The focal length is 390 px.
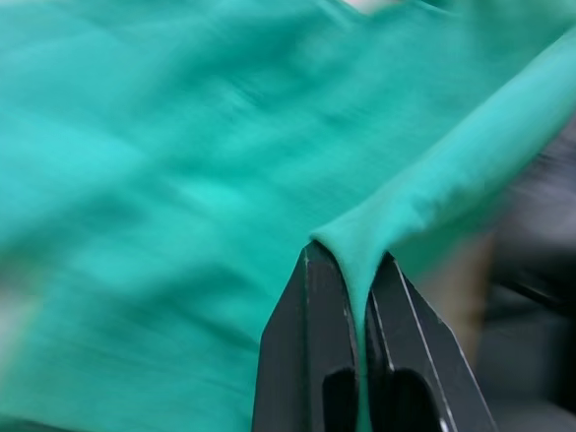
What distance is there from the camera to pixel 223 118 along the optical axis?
0.685 ft

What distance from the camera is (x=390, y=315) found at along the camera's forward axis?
0.07 metres

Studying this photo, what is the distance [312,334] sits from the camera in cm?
6.2

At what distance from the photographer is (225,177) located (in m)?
0.19

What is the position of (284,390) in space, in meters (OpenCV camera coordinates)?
(-0.001, 0.026, 0.057)

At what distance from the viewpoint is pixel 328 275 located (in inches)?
2.77

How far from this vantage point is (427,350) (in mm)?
61

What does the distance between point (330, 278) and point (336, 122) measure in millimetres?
169

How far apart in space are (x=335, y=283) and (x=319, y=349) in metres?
0.01

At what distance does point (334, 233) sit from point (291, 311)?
0.062 ft

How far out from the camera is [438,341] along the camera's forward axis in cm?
6.2

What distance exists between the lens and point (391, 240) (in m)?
0.08

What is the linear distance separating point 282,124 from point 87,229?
11.6cm

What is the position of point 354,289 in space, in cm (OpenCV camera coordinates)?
(1.2, 1.3, 6.9)

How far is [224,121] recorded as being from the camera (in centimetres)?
20.8

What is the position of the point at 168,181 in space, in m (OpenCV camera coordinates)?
(-0.054, -0.016, 0.175)
